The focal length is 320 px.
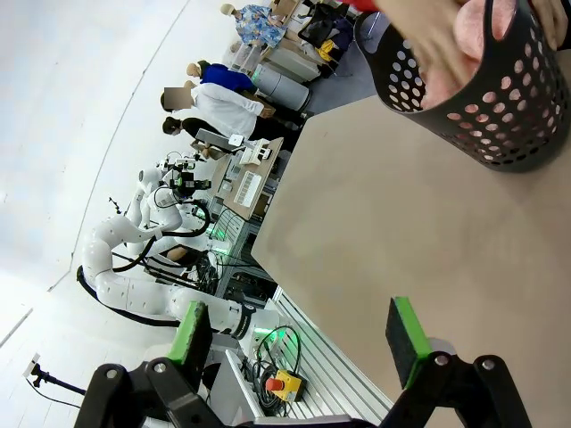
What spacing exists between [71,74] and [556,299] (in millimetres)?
4521

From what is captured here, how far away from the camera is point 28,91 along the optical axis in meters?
2.911

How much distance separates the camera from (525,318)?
0.288 m

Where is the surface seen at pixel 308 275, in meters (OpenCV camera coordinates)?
(0.055, 0.136, 0.795)

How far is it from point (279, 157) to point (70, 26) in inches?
133.52

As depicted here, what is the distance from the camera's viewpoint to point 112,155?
353.3 centimetres

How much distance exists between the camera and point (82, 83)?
3175mm

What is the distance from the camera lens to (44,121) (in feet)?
10.188

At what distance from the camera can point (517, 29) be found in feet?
0.636

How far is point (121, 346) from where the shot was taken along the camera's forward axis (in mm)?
2988

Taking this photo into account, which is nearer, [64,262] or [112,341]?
[112,341]

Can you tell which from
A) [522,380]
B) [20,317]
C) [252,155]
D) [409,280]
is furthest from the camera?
[20,317]

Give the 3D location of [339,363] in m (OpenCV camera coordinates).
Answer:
(0.137, 0.369, 0.771)

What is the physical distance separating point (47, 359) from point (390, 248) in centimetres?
333.3

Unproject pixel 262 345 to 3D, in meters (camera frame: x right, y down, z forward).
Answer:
(-0.083, 0.439, 1.073)

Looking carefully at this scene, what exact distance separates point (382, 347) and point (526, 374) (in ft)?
0.833

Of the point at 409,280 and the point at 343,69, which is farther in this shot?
the point at 343,69

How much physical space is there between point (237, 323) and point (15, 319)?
3225mm

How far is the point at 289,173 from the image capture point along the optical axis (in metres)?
1.207

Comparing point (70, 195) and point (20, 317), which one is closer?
point (20, 317)

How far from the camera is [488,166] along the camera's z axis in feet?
1.255

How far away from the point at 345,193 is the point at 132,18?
158.19 inches

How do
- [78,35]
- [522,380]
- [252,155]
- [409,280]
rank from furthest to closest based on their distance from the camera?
[78,35] → [252,155] → [409,280] → [522,380]
